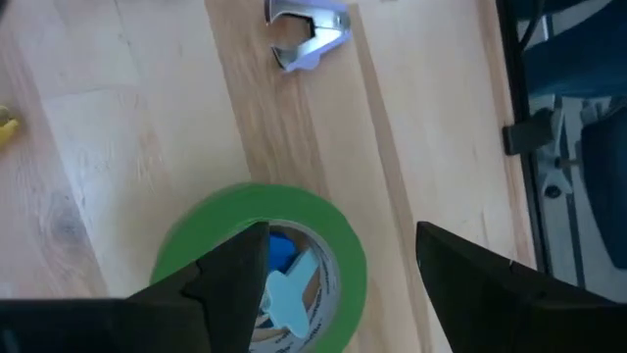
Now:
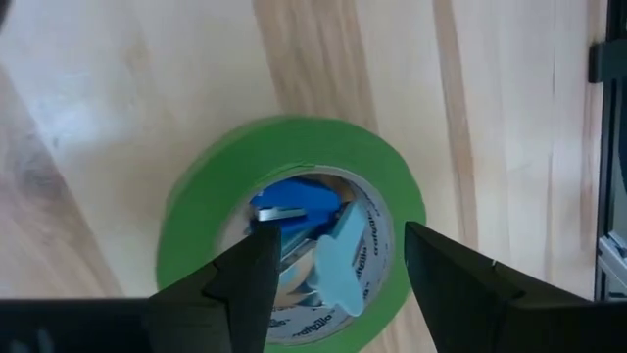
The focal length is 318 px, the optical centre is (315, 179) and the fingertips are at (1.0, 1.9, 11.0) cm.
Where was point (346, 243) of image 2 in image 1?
[297, 280]
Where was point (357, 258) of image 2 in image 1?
[313, 297]
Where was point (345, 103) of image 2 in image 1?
[302, 174]
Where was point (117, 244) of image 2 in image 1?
[117, 276]
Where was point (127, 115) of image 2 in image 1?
[137, 181]
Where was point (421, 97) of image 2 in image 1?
[364, 171]
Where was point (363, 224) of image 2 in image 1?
[315, 267]
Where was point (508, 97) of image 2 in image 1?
[439, 169]
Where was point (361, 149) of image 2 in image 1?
[311, 209]
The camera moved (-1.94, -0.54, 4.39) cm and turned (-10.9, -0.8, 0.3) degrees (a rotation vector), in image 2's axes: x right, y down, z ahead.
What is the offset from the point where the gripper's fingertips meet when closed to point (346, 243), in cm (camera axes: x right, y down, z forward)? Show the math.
Match in image 1: (297, 280)
Lens distortion: small
Corrected for the turn = (297, 280) rotated by (10.9, 0.8, -0.3) degrees = (302, 217)
Disparity in x = 302 - 346 = -44 px
Pixels from centre = 302 - 315 = -13 px
Depth = (focal length · move right - pixels from centre · move ahead) / disparity = (318 · (-1.94) - (-13) · 4.39) / (-44) = (-616.92 - (-57.07)) / (-44) = -559.85 / (-44) = 12.7 cm
Right of the camera = (x - centre x) · depth / focal length = (346 - 315) · 12.7 / 318 = 1.2 cm
Down from the camera = (y - centre y) · depth / focal length = (243 - 179) · 12.7 / 318 = 2.6 cm
Offset = (right, down, depth) - fingertips = (1.2, 2.6, 12.7) - (1.0, 1.9, 11.0) = (0.2, 0.7, 1.7) cm
Between the fingers? maybe
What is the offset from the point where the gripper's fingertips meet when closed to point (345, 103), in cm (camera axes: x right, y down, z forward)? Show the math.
Match in image 1: (302, 174)
Lens distortion: small
Corrected for the turn = (302, 174) rotated by (10.9, 0.8, -0.3) degrees = (306, 113)
Disparity in x = 306 - 345 = -39 px
Pixels from centre = 306 - 315 = -9 px
Depth = (focal length · move right - pixels from centre · move ahead) / disparity = (318 · (-1.94) - (-9) · 4.39) / (-39) = (-616.92 - (-39.51)) / (-39) = -577.41 / (-39) = 14.8 cm
Right of the camera = (x - centre x) · depth / focal length = (345 - 315) · 14.8 / 318 = 1.4 cm
Down from the camera = (y - centre y) · depth / focal length = (103 - 179) · 14.8 / 318 = -3.5 cm
Offset = (right, down, depth) - fingertips = (1.4, -3.5, 14.8) - (1.0, 1.9, 11.0) = (0.4, -5.4, 3.8) cm
Between the fingers? no
